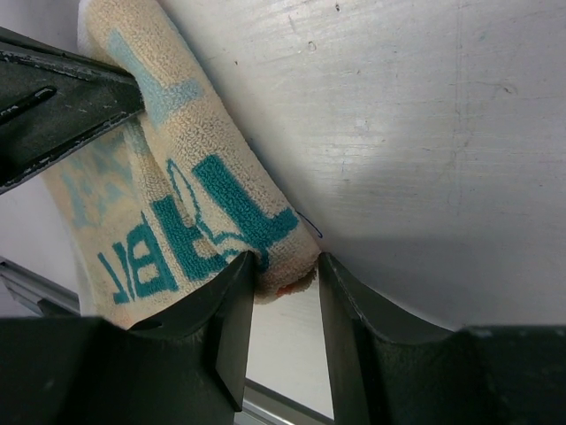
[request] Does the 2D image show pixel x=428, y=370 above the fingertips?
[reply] No.
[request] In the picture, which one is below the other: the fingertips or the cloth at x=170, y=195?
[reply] The fingertips.
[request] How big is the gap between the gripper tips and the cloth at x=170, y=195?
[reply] About 64 millimeters.
